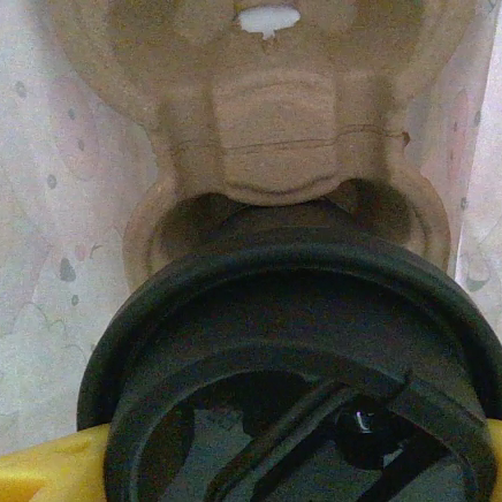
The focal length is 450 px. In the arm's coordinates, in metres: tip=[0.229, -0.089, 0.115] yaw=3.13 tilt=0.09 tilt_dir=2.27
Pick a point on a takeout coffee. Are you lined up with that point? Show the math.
Takeout coffee: pixel (298, 393)
Spot straight below the gripper: (299, 444)
Offset right in the picture ≈ 0.000 m
Offset up in the picture ≈ 0.024 m
Picture right, in the arm's axes = (cos(yaw), sin(yaw)) = (cos(3.13), sin(3.13)) = (-1.000, 0.012)
Picture up, in the arm's axes = (-sin(yaw), cos(yaw)) = (-0.012, -1.000)
Move = offset right × picture right + offset up × picture up = 0.000 × (-1.000, 0.012) + 0.024 × (-0.012, -1.000) = (0.000, -0.024) m
Goal = tip + move = (0.229, -0.089) + (0.000, -0.024) = (0.229, -0.113) m
Length of the move = √(0.000² + (-0.024)²) = 0.024 m
Lined up (within 0.02 m)? 0.024 ≥ 0.02, so no
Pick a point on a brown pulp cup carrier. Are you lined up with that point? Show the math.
Brown pulp cup carrier: pixel (269, 126)
Spot straight below the gripper: (299, 444)
Offset right in the picture ≈ -0.003 m
Offset up in the picture ≈ 0.052 m
Picture right, in the arm's axes = (cos(yaw), sin(yaw)) = (cos(3.13), sin(3.13)) = (-1.000, 0.012)
Picture up, in the arm's axes = (-sin(yaw), cos(yaw)) = (-0.012, -1.000)
Move = offset right × picture right + offset up × picture up = -0.003 × (-1.000, 0.012) + 0.052 × (-0.012, -1.000) = (0.002, -0.052) m
Goal = tip + move = (0.229, -0.089) + (0.002, -0.052) = (0.231, -0.141) m
Length of the move = √(0.002² + (-0.052)²) = 0.052 m
Lined up (within 0.02 m)? 0.052 ≥ 0.02, so no
